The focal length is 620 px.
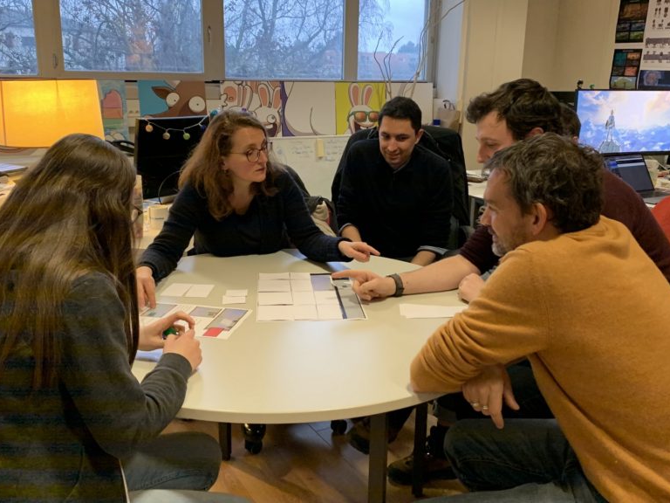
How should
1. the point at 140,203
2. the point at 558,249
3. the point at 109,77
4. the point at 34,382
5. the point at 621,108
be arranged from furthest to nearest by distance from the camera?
the point at 109,77 → the point at 621,108 → the point at 140,203 → the point at 558,249 → the point at 34,382

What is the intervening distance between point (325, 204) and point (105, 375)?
6.84ft

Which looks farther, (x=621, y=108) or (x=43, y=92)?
(x=621, y=108)

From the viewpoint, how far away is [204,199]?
208cm

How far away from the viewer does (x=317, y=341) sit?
1.46 m

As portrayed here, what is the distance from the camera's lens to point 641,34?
15.8 feet

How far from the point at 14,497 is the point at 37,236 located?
0.39m

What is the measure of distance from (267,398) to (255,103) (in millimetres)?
3440

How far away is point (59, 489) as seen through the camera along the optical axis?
3.12 feet

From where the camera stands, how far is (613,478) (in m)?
1.11

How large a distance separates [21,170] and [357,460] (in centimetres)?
190

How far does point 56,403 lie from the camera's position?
3.03 ft

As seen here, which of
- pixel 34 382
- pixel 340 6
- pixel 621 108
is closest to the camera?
pixel 34 382

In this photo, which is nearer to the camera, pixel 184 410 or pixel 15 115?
pixel 184 410

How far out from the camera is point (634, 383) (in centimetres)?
107

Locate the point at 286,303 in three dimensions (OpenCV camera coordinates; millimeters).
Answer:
(-132, 141, 1696)

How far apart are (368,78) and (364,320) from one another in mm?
3833

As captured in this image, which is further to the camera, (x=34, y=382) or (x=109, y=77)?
(x=109, y=77)

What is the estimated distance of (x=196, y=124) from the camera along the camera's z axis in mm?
2805

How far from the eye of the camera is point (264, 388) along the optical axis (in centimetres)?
124

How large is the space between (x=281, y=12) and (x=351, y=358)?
3.83 m

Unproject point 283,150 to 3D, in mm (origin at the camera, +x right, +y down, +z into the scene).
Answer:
(-362, -714, 4419)

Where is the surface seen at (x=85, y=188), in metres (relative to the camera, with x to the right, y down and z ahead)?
(-0.40, -0.10, 1.00)
